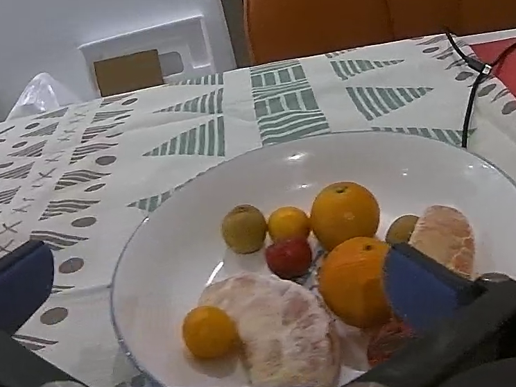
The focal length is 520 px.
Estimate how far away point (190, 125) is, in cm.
47.1
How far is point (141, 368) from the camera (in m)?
0.185
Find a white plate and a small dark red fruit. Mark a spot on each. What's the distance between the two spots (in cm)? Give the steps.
White plate: at (175, 253), depth ~ 27.6 cm
Small dark red fruit: at (291, 256), depth ~ 25.4 cm
Difference across the image ~ 6.0 cm
Depth difference = 27.6 - 25.4 = 2.2 cm
Straight-line distance = sqrt(difference across the image**2 + depth difference**2) = sqrt(6.0**2 + 2.2**2) = 6.4 cm
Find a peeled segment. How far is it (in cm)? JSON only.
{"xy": [284, 325], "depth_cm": 21.1}
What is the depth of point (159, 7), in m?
1.752
